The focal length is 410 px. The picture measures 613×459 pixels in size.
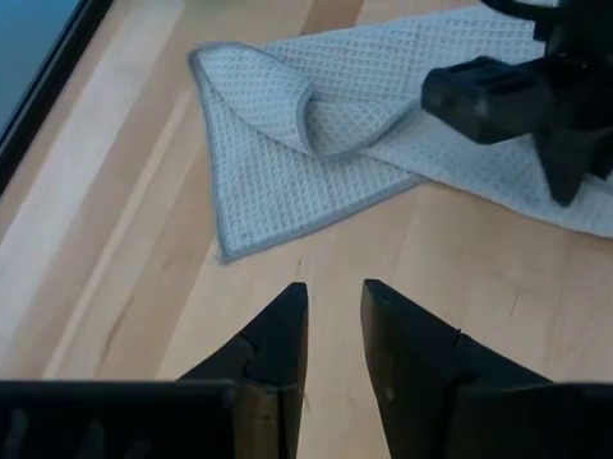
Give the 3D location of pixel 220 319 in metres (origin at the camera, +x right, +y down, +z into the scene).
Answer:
(-0.062, 0.065, 0.294)

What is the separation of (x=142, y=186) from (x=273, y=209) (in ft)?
0.406

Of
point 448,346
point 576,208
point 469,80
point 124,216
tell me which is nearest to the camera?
point 448,346

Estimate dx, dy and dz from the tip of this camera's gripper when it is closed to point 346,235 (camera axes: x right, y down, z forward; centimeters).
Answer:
(2.2, -1.6, 18.8)

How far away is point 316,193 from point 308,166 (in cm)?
2.4

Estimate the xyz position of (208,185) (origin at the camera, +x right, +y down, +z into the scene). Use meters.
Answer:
(-0.080, -0.036, 0.337)

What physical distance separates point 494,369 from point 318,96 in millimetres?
312

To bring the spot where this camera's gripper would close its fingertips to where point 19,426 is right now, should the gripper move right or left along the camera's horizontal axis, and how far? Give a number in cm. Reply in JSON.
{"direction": "left", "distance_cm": 3.1}

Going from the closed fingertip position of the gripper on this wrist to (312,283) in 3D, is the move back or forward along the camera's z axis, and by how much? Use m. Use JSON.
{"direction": "forward", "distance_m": 0.180}

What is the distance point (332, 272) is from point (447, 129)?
0.136m

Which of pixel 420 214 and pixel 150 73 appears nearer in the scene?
pixel 420 214

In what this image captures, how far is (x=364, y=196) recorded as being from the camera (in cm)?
30.5

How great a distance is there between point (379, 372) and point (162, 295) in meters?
0.261

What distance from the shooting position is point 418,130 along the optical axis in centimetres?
31.2

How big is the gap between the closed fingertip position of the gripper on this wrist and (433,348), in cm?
4.2

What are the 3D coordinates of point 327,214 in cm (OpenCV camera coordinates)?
(1.5, -1.1, 30.5)

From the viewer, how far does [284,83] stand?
0.327 m

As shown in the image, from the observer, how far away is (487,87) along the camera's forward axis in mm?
186

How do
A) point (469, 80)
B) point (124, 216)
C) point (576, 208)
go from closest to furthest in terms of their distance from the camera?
point (469, 80) < point (576, 208) < point (124, 216)

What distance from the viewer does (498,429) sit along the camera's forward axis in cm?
4.3

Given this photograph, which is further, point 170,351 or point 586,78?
point 170,351

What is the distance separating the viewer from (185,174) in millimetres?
346

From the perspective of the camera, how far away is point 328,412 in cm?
25.7

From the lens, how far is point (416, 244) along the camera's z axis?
0.935 feet

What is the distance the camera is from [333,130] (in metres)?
0.326

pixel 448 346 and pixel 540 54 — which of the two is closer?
pixel 448 346

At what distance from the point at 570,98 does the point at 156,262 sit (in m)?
0.286
